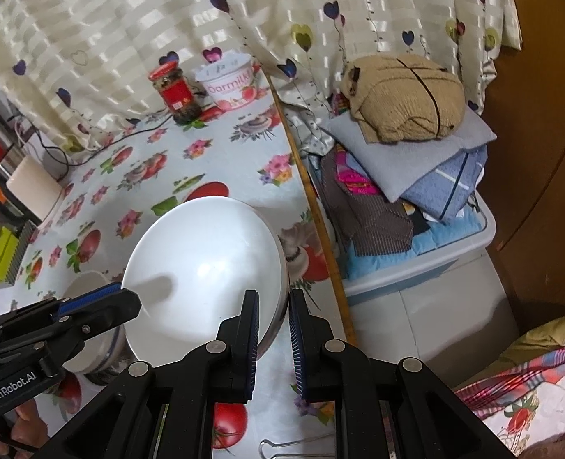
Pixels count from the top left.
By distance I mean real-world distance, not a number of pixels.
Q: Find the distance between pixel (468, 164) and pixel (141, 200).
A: 670 mm
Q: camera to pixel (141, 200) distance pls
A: 365 mm
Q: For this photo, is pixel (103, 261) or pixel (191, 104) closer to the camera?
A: Pixel (103, 261)
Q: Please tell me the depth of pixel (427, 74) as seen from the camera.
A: 411 mm
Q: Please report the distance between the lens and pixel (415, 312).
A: 779 mm
